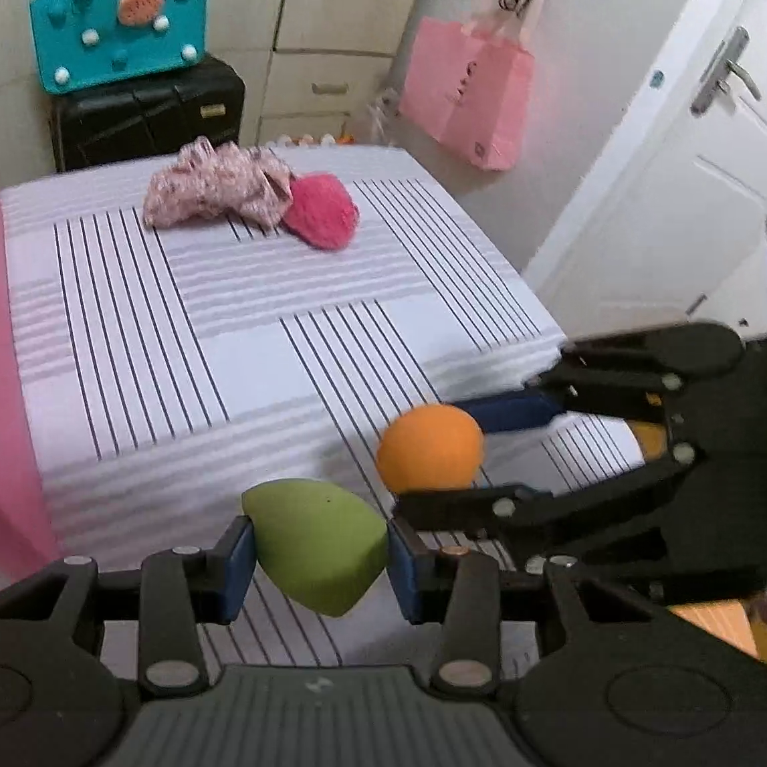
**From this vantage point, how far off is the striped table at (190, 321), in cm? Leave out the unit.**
28

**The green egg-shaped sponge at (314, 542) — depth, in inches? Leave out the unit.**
5

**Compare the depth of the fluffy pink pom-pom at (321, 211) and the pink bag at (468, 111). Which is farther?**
pink bag

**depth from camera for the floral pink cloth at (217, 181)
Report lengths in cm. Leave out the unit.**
29

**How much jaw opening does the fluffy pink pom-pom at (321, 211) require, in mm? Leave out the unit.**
49

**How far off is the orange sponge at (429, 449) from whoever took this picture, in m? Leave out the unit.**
0.18

